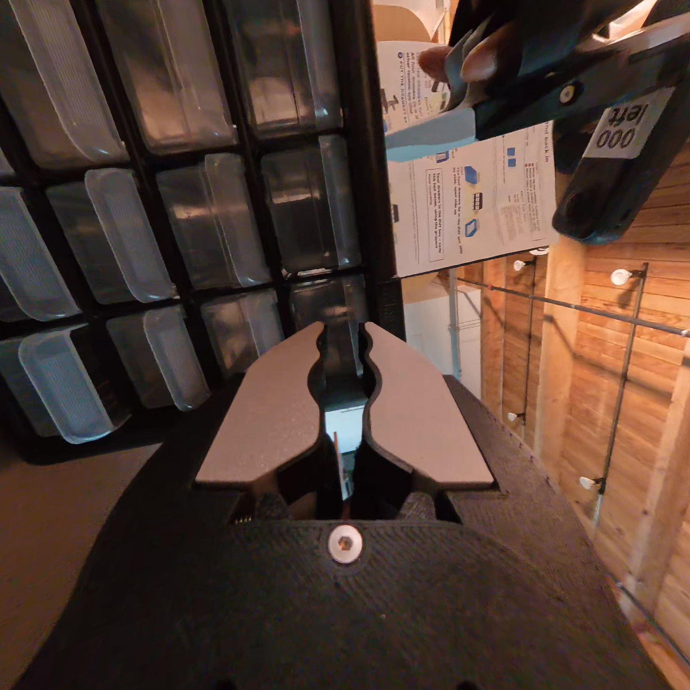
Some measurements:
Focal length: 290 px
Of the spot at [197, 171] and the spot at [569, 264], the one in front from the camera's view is the spot at [197, 171].
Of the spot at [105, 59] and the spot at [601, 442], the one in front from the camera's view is the spot at [105, 59].
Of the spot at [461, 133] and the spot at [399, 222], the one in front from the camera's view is the spot at [461, 133].
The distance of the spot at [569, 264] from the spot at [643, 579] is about 117.5in.
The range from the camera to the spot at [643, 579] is 103.9in.
